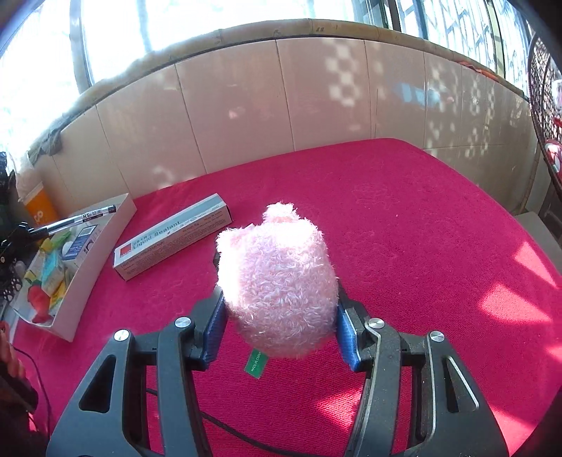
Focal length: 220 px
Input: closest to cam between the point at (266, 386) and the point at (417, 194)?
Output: point at (266, 386)
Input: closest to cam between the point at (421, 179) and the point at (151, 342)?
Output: point at (151, 342)
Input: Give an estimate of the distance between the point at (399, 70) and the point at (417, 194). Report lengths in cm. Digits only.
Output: 35.8
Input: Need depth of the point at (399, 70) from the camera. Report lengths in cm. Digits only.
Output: 35.6
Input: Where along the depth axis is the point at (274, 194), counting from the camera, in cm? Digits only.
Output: 32.0
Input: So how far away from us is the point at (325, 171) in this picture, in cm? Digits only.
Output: 34.8
